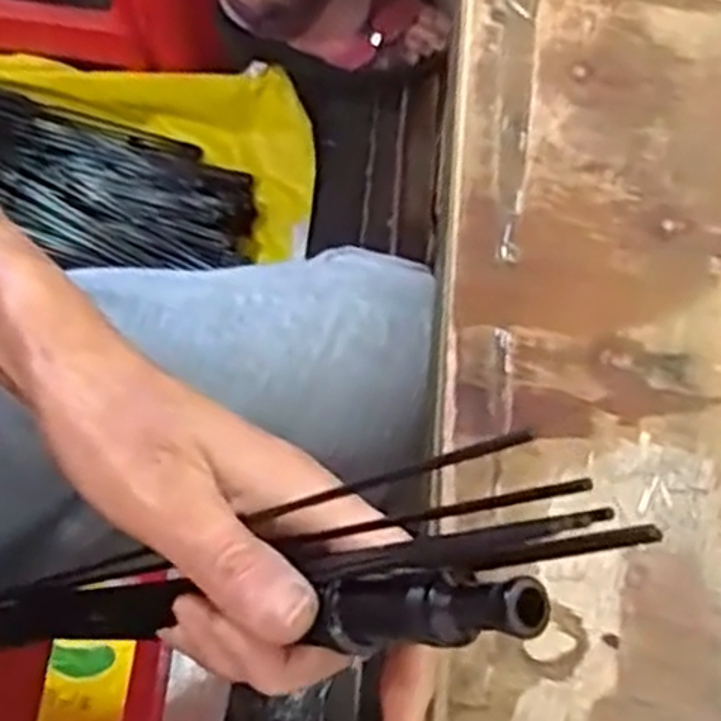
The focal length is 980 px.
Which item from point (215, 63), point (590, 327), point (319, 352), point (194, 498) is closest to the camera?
point (194, 498)

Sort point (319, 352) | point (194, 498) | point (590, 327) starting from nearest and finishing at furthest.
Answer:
point (194, 498)
point (590, 327)
point (319, 352)

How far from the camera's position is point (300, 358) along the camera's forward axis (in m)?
0.42

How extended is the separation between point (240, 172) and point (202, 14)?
17.8 cm

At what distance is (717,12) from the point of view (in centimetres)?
42.1

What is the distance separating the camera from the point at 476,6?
1.367ft

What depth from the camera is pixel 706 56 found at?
1.355ft

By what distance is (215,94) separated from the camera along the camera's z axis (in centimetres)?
115.8

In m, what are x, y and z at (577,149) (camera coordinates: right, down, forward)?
(0.086, -0.083, 0.399)

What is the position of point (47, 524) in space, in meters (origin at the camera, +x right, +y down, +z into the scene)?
(-0.148, 0.078, 0.460)

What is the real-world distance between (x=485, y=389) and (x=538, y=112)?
0.12m

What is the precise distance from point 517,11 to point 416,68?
2.126ft

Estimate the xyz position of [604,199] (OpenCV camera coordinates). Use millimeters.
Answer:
(96, -63, 395)

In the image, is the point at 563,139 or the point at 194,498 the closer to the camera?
the point at 194,498

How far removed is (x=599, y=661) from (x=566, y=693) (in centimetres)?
1.6

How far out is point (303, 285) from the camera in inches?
16.98

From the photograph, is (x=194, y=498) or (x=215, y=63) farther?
(x=215, y=63)

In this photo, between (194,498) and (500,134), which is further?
(500,134)

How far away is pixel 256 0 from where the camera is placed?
3.261 ft

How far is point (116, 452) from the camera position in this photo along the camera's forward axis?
27.4cm

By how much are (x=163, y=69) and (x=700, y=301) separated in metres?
0.89

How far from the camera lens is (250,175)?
1172 mm

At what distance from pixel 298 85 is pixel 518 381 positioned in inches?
34.43
